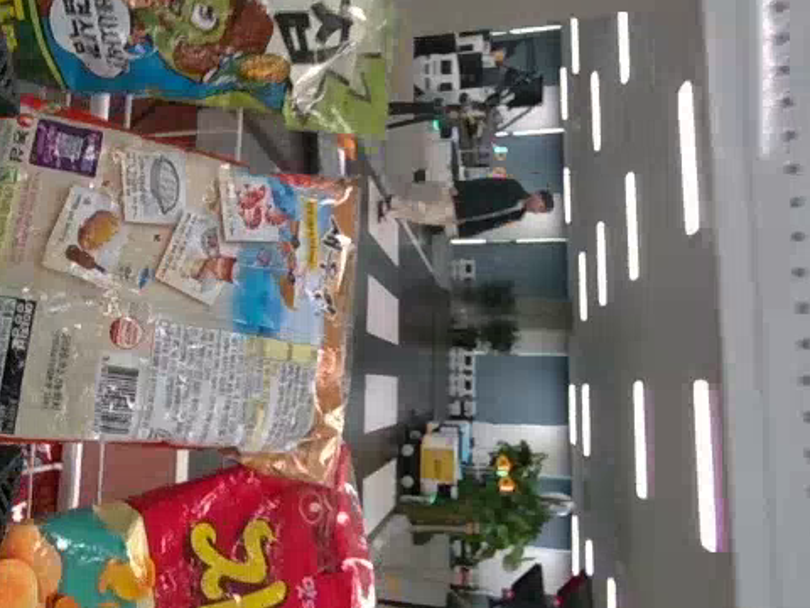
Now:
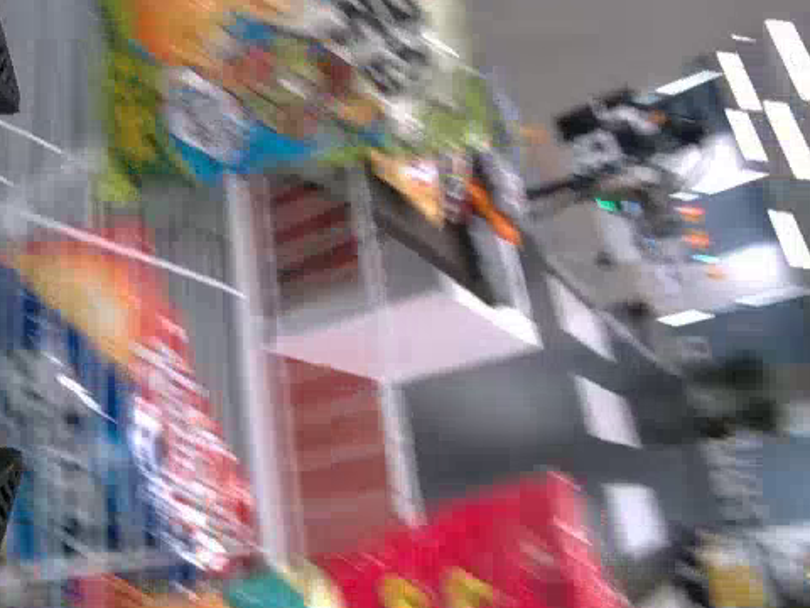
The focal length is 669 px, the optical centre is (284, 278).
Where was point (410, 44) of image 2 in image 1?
[335, 12]
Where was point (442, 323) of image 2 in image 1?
hidden
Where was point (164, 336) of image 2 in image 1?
out of view
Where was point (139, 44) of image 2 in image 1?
out of view
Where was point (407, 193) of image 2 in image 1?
hidden
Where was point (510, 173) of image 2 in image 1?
hidden
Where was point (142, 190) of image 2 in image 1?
out of view
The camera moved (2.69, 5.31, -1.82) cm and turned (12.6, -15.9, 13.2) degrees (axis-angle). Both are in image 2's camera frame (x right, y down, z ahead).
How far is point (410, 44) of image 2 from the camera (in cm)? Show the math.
Match in image 1: (335, 12)
Lens distortion: small
Without the rotation = (335, 12) rotated by (-12.6, 15.9, -13.2) degrees = (474, 136)
Shift in y = 136 − 44 = 92 px
Pixels from centre = 136 − 278 = -142 px
Depth = (focal length × move down − pixels from centre × move ahead) ÷ shift = (669 × 5.31 − (-142) × (-1.82)) ÷ 92 = (3552.39 − 258.44) ÷ 92 = 3293.95 ÷ 92 = 35.8 cm
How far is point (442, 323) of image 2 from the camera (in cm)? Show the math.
Match in image 1: hidden, so can't triangulate
Estimated depth ≈ 186.1 cm
